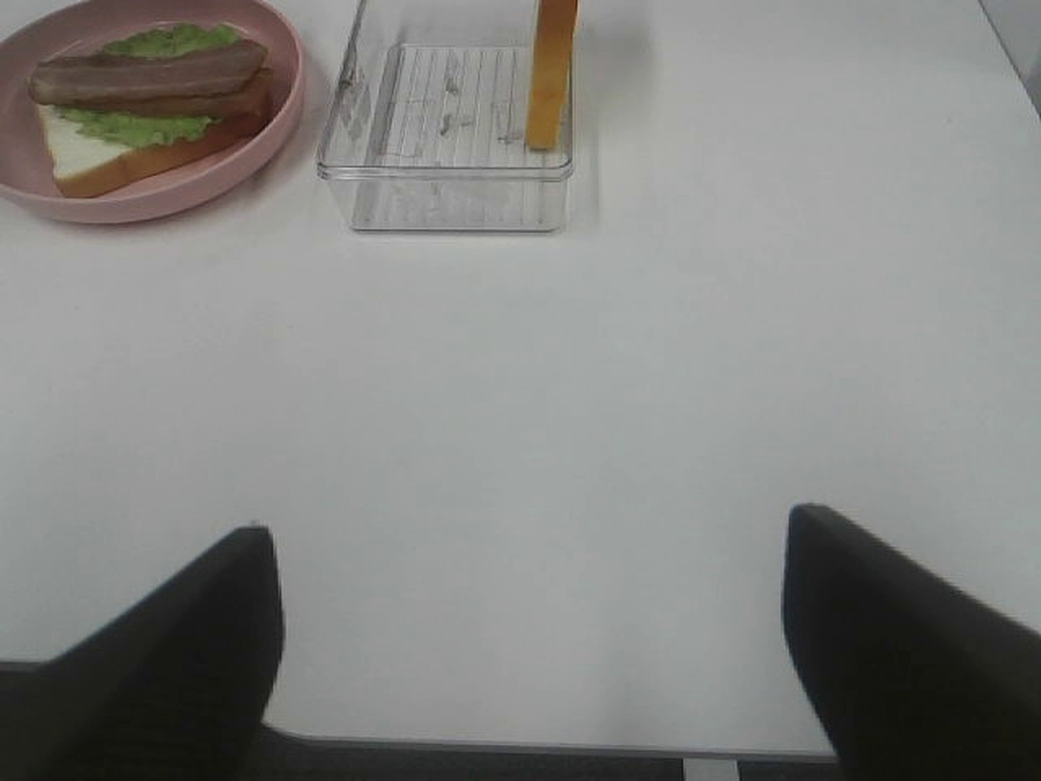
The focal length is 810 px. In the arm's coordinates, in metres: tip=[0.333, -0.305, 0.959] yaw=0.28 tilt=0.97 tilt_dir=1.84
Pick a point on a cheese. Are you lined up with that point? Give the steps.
Cheese: at (555, 36)
Going straight down, the gripper lands: below the picture
Error right in the picture: about 0.027 m
Error up in the picture: about 0.333 m
Picture right, in the arm's axes = (cos(yaw), sin(yaw)) = (cos(0.28), sin(0.28)) = (0.961, 0.276)
Picture up, in the arm's axes = (-sin(yaw), cos(yaw)) = (-0.276, 0.961)
Move = error right * picture right + error up * picture up = 0.027 * (0.961, 0.276) + 0.333 * (-0.276, 0.961) = (-0.066, 0.327) m
New position = tip + move = (0.333, -0.305) + (-0.066, 0.327) = (0.267, 0.022) m
Distance to move = sqrt((-0.066)^2 + 0.327^2) = 0.334 m
Lined up (within 0.02 m)? 0.334 >= 0.02, so no
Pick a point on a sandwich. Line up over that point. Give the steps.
Sandwich: at (168, 96)
Going straight down, the gripper lands: below the picture
Error right in the picture: about -0.186 m
Error up in the picture: about 0.342 m
Picture right, in the arm's axes = (cos(yaw), sin(yaw)) = (cos(0.28), sin(0.28)) = (0.961, 0.276)
Picture up, in the arm's axes = (-sin(yaw), cos(yaw)) = (-0.276, 0.961)
Move = error right * picture right + error up * picture up = -0.186 * (0.961, 0.276) + 0.342 * (-0.276, 0.961) = (-0.273, 0.277) m
New position = tip + move = (0.333, -0.305) + (-0.273, 0.277) = (0.060, -0.028) m
Distance to move = sqrt((-0.273)^2 + 0.277^2) = 0.389 m
Lined up to begin with (within 0.02 m)? 0.389 >= 0.02, so no
